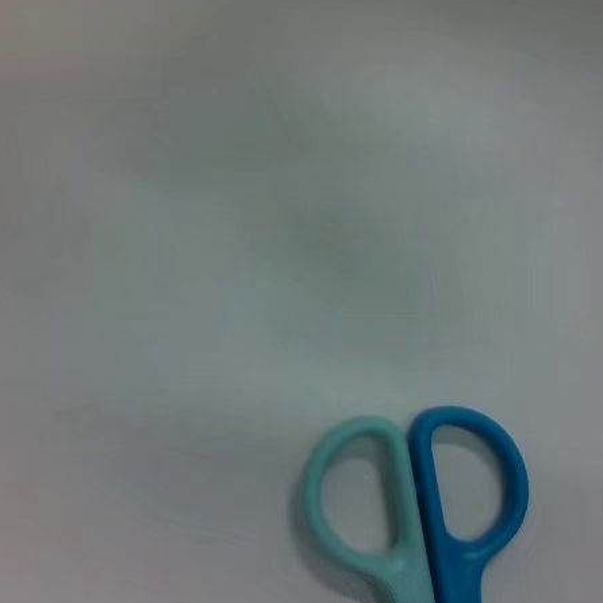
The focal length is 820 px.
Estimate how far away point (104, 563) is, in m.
0.19
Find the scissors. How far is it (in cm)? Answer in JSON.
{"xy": [431, 571], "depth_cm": 18.7}
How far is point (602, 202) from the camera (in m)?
0.21
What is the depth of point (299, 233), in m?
0.21
